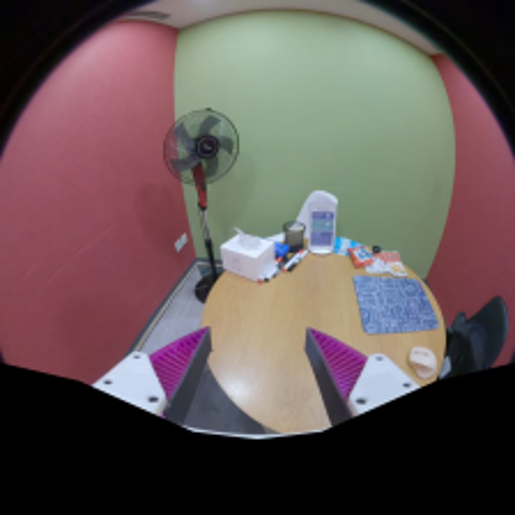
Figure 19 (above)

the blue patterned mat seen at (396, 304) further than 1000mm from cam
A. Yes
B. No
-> B. No
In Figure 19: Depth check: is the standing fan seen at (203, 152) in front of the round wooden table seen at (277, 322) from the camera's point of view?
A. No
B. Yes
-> A. No
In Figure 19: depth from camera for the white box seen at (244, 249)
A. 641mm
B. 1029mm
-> A. 641mm
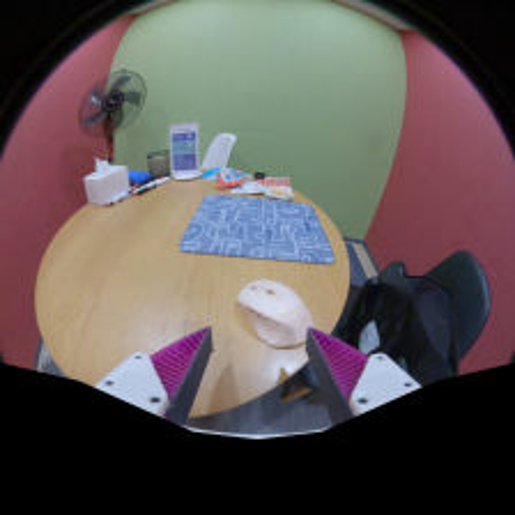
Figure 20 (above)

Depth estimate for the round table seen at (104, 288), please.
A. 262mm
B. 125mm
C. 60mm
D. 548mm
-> A. 262mm
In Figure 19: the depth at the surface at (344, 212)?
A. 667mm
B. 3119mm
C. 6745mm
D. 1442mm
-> D. 1442mm
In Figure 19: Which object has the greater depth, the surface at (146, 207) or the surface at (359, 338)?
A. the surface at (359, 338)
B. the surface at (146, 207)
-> B. the surface at (146, 207)
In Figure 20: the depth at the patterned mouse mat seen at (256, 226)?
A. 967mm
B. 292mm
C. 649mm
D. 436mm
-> D. 436mm
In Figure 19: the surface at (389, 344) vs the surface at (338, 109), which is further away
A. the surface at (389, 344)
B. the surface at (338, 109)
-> B. the surface at (338, 109)
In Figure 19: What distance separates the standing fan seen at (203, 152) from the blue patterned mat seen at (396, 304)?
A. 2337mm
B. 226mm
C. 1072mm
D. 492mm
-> C. 1072mm
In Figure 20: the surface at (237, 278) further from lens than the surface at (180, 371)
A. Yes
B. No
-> A. Yes
